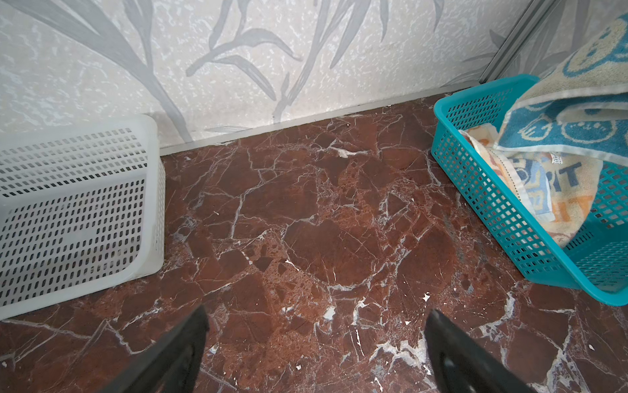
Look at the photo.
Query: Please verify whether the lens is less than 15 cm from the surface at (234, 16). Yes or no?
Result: no
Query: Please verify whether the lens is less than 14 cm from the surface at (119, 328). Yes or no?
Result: no
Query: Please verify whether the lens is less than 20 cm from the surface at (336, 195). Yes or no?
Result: no
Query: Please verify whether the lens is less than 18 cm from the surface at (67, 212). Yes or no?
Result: no
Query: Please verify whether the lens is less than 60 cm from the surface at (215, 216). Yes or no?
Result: yes
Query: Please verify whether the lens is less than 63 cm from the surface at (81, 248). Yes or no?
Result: yes
